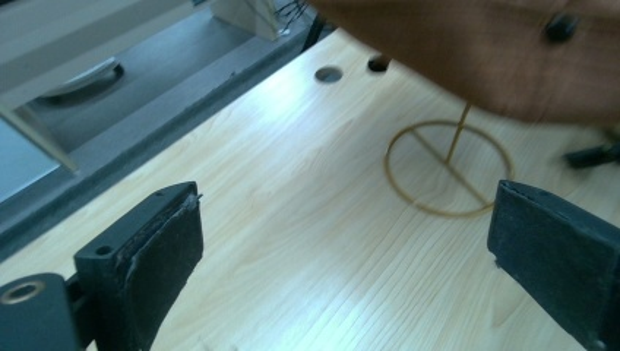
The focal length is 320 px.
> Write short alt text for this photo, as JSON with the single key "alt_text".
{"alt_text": "A wooden tabletop seen between two dark gripper fingers, with a wire stand and a blurry brown object above it"}
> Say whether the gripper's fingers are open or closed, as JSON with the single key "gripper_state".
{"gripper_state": "open"}
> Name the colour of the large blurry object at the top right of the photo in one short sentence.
The large blurry object is brown.
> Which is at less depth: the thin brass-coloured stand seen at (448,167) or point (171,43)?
The thin brass-coloured stand seen at (448,167).
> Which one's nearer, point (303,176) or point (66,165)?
Point (303,176).
